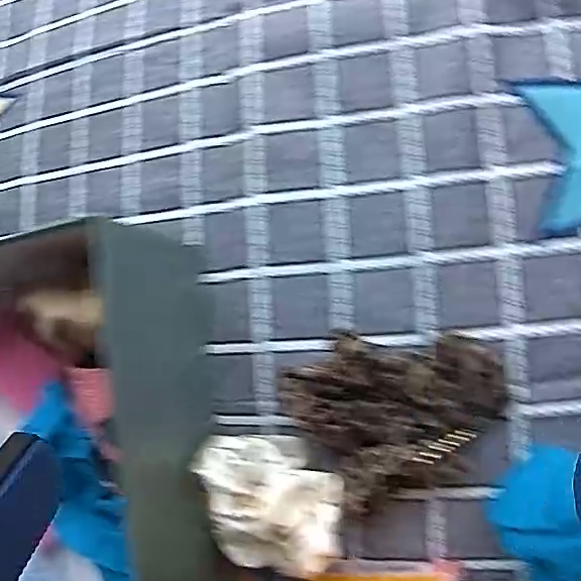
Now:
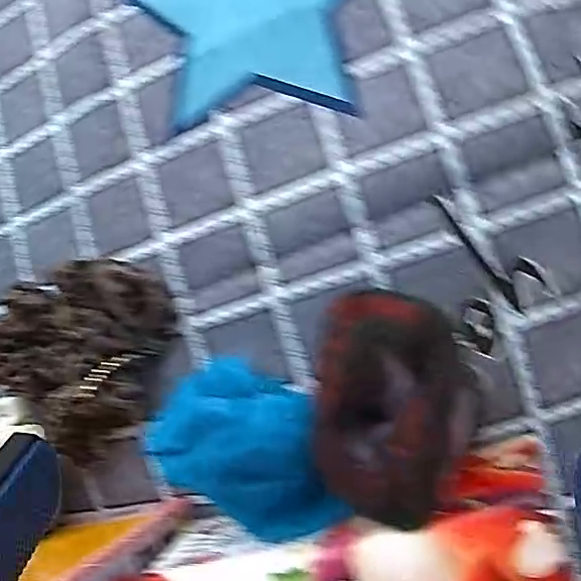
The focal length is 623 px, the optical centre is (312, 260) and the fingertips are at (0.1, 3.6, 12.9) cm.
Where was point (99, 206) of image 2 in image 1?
[448, 278]
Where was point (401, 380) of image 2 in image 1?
out of view
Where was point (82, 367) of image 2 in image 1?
[411, 431]
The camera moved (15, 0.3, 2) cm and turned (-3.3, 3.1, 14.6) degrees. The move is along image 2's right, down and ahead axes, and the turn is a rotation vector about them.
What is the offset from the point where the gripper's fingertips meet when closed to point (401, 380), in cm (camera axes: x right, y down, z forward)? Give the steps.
In image 1: out of view, so can't triangulate
Depth by eye ≈ 18.0 cm
Right of the camera = (x - centre x) * depth / focal length = (401 - 312) * 18.0 / 623 = 2.6 cm
Down from the camera = (y - centre y) * depth / focal length = (380 - 260) * 18.0 / 623 = 3.5 cm
Offset = (right, down, depth) - fingertips = (2.6, 3.5, 18.0) - (0.1, 3.6, 12.9) = (2.5, -0.1, 5.1) cm
Between the fingers? no
